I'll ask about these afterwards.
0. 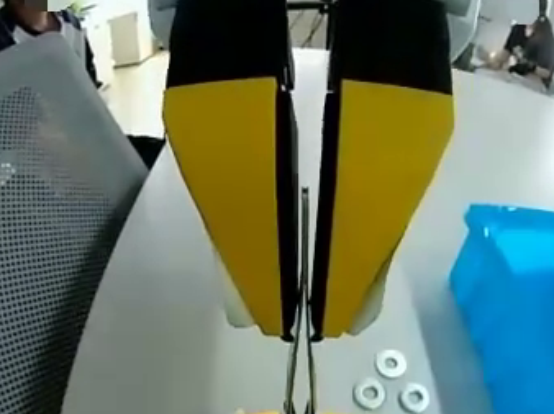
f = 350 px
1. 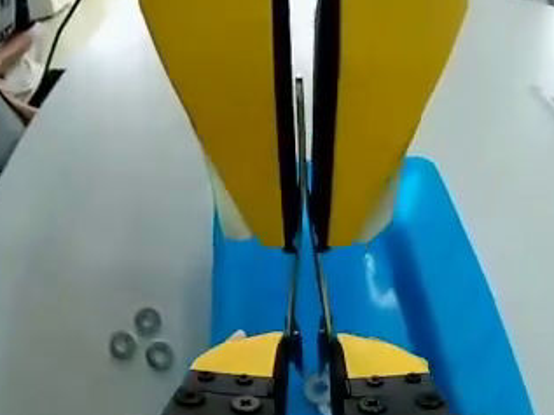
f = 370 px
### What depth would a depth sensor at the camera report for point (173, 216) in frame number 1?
23.9 cm

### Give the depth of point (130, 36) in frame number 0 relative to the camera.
334.1 cm

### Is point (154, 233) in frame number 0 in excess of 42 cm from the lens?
no

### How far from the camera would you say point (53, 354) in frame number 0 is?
16.9 cm

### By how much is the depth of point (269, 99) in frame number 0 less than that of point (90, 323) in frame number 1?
13.3 cm

